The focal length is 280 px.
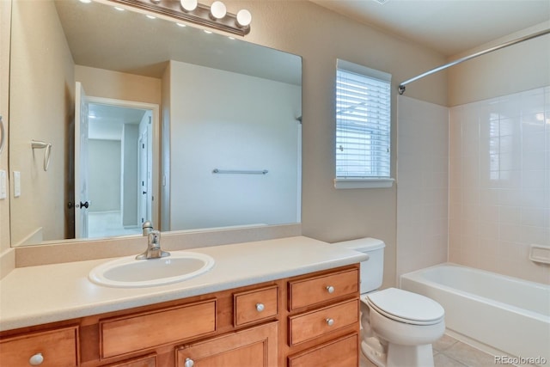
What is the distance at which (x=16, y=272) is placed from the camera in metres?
1.08

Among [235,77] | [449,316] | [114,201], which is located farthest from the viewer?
[449,316]

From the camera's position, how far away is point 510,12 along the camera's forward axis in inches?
82.1

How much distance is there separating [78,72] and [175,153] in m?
0.57

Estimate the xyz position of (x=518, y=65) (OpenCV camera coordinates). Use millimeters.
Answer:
(2095, -1013, 2393)

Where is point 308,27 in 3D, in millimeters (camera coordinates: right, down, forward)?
(233, -1072, 1907)

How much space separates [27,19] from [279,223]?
1.54 m

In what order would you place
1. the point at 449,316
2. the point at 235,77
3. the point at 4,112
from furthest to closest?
the point at 449,316
the point at 235,77
the point at 4,112

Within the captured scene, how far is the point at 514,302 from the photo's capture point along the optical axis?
2.30 metres

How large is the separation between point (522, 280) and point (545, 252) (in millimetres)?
294

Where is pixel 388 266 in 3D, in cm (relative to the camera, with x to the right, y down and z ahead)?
(97, 71, 238)

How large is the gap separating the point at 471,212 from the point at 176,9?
2.97m

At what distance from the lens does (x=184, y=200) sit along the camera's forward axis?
5.07 feet

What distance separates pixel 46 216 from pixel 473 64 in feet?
11.5

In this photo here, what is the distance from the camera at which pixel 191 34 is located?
1.54 meters

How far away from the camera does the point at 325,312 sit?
1257mm

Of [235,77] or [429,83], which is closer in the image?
[235,77]

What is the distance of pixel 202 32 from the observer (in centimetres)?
156

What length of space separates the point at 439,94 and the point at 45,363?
11.0ft

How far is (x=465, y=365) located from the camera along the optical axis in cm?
184

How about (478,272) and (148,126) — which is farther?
(478,272)

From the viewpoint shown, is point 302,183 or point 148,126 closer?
point 148,126

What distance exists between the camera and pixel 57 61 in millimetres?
1262
